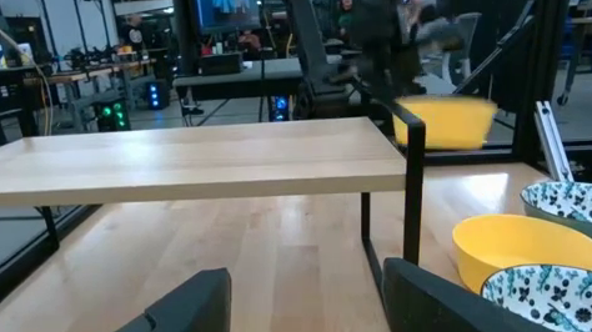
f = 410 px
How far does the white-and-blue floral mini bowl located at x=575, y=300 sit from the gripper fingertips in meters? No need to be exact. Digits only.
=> 0.32
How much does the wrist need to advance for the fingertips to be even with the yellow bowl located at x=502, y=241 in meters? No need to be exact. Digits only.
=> 0.29
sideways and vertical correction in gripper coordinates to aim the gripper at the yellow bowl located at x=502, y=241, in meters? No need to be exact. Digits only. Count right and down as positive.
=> (0.24, 0.13)
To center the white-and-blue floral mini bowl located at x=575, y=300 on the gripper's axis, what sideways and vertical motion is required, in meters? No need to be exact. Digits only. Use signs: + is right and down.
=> (0.23, 0.12)
